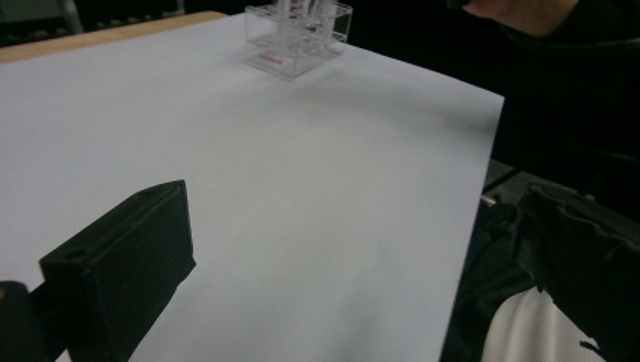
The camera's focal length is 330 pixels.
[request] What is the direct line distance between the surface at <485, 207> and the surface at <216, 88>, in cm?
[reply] About 34.8 cm
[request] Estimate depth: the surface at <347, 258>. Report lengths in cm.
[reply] About 22.7 cm
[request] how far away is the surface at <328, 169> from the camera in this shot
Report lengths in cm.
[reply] About 30.2 cm
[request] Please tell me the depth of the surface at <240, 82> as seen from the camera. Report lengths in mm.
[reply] About 411 mm
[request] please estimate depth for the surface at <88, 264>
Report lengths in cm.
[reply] About 5.5 cm
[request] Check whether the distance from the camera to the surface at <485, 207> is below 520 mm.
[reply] Yes
